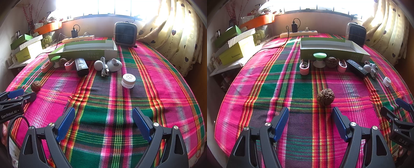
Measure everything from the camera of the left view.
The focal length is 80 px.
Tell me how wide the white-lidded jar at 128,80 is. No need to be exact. My estimate is 0.03 meters.
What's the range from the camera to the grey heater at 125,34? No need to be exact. The camera is 0.31 meters from the grey heater at 125,34.
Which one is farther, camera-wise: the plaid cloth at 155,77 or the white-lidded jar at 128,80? My answer is the plaid cloth.
